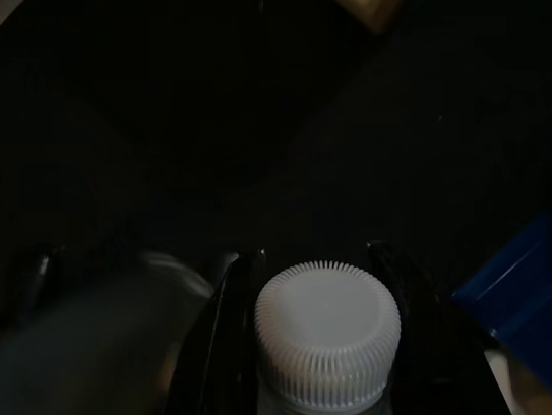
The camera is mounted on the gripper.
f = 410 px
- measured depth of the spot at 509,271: 24.6 inches
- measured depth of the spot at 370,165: 24.9 inches
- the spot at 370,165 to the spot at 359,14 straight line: 8.8 inches
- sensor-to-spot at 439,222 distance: 24.9 inches
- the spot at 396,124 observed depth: 24.8 inches
